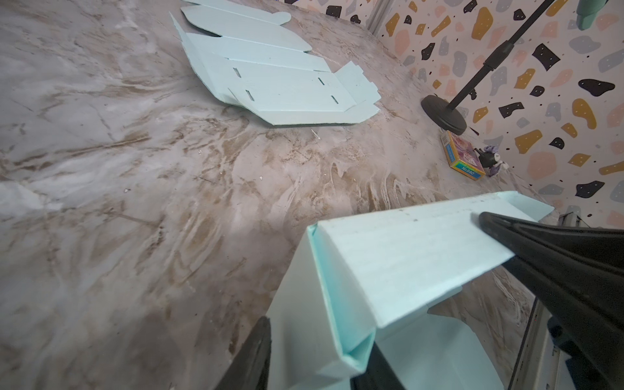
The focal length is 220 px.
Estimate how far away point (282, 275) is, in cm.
17.1
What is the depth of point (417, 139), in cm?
39.5
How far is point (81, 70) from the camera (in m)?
0.20
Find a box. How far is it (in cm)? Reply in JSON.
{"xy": [460, 152], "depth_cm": 39.1}
